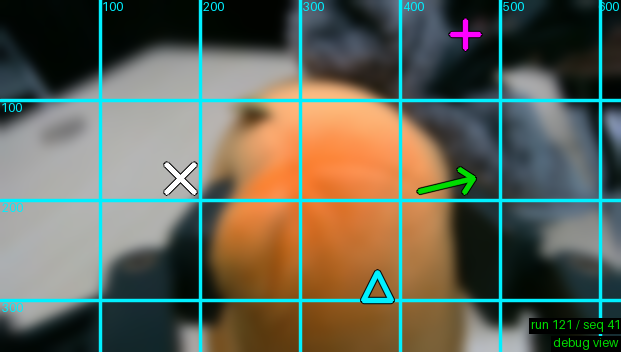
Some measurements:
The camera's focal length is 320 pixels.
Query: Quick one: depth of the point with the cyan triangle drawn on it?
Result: About 6.8 cm.
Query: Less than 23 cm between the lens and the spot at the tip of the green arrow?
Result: Yes.
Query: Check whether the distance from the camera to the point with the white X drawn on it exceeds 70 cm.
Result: No.
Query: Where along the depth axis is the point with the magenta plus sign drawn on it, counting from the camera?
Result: About 11.3 cm.
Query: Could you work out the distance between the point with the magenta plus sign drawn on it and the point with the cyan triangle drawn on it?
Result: About 9.6 cm.
